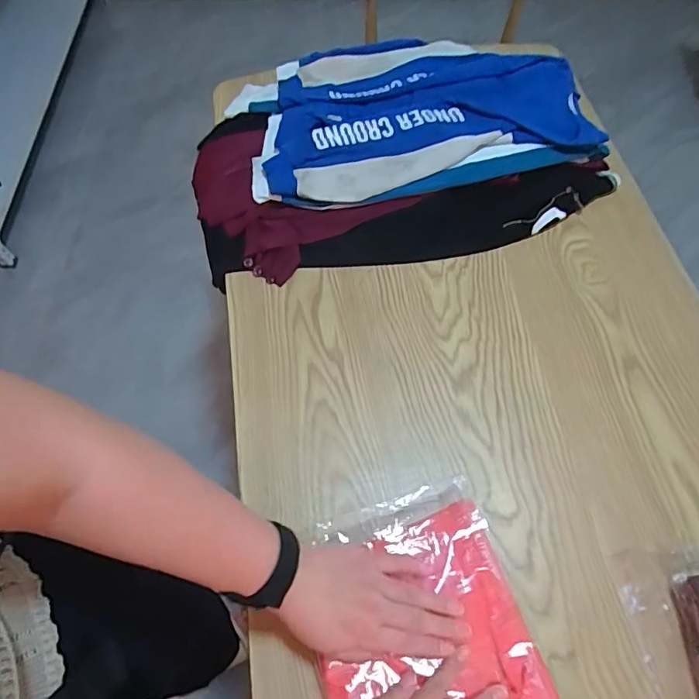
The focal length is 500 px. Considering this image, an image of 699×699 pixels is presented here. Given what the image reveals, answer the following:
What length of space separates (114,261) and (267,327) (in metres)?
1.257

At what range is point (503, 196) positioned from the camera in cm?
68.7

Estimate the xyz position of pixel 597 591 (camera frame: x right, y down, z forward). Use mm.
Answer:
(239, 233, 478)

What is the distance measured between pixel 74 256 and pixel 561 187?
5.045 ft

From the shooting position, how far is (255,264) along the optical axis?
658 millimetres

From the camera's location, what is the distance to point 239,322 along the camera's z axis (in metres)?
0.635

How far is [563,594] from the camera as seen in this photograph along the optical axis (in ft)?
1.564

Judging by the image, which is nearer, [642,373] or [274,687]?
[274,687]

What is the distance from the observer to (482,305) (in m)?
0.639

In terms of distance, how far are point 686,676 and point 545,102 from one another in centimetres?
75.3

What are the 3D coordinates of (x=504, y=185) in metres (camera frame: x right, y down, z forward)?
(0.216, -0.228, 0.691)

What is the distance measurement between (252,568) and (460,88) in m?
0.730

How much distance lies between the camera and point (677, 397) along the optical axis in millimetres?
578

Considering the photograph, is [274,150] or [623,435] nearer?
[623,435]

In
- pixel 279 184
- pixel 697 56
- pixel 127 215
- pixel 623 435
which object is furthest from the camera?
pixel 697 56

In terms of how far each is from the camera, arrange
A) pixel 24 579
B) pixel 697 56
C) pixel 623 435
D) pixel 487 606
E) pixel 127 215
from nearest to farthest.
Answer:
pixel 24 579, pixel 487 606, pixel 623 435, pixel 127 215, pixel 697 56

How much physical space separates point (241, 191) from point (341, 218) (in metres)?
0.143

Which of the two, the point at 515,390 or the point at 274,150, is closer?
the point at 515,390

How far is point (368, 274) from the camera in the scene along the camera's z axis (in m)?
0.654

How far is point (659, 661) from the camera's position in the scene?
17.76 inches

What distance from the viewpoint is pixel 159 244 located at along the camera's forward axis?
5.541 feet

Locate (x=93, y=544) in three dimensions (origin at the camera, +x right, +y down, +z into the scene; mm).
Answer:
(-158, 120, 307)

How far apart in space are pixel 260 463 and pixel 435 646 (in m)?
0.246
